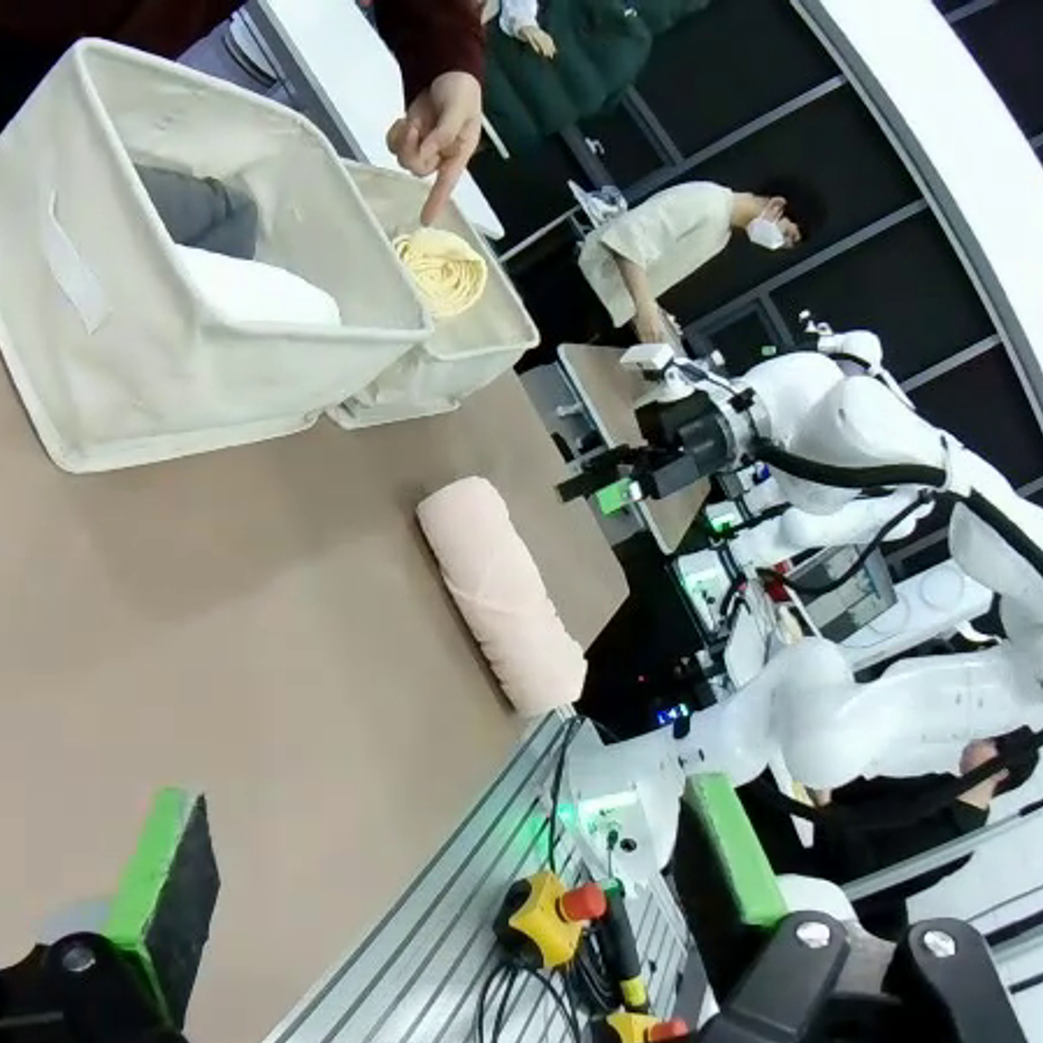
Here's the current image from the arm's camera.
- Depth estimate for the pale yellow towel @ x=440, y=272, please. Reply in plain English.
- The camera sees the pale yellow towel @ x=440, y=272 at a depth of 652 millimeters.
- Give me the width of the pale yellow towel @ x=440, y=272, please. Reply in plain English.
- The pale yellow towel @ x=440, y=272 is approximately 55 millimeters in width.
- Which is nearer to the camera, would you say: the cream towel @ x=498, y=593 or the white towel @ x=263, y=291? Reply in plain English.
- Measured from the camera, the closer of the cream towel @ x=498, y=593 and the white towel @ x=263, y=291 is the white towel.
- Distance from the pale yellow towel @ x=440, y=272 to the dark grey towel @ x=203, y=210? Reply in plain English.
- The estimated distance from the pale yellow towel @ x=440, y=272 to the dark grey towel @ x=203, y=210 is 201 millimeters.
